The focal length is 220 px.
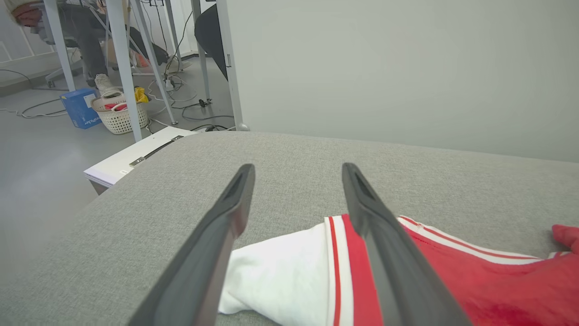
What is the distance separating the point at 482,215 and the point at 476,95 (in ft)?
1.316

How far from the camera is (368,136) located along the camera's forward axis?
62.3cm

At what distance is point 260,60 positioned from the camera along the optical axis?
588 mm

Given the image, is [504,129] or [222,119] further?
[222,119]

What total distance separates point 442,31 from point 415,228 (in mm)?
454

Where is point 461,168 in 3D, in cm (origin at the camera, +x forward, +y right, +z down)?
(31.8, 25.3, 1.8)

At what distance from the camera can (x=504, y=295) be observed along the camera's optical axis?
0.516 ft

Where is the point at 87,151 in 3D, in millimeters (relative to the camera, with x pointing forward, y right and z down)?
(1081, -1022, -23)

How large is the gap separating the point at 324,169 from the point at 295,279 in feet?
0.548

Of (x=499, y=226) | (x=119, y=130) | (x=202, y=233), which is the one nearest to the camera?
(x=202, y=233)

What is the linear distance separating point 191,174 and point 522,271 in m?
0.375

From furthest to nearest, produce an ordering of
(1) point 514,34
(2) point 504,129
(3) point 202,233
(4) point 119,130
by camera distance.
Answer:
(4) point 119,130, (2) point 504,129, (1) point 514,34, (3) point 202,233

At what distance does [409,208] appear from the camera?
25.0cm

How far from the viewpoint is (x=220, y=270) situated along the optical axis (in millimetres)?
67

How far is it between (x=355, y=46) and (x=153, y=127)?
1.187 meters

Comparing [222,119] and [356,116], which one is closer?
[356,116]

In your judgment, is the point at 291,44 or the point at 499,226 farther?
the point at 291,44

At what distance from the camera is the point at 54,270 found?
203 mm

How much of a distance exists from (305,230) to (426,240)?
0.115m

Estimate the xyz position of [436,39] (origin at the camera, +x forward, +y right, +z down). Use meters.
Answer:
(0.463, 0.316, -0.250)

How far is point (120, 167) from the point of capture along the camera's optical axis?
0.653 m

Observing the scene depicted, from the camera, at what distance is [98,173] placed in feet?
2.081

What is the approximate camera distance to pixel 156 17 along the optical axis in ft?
6.875
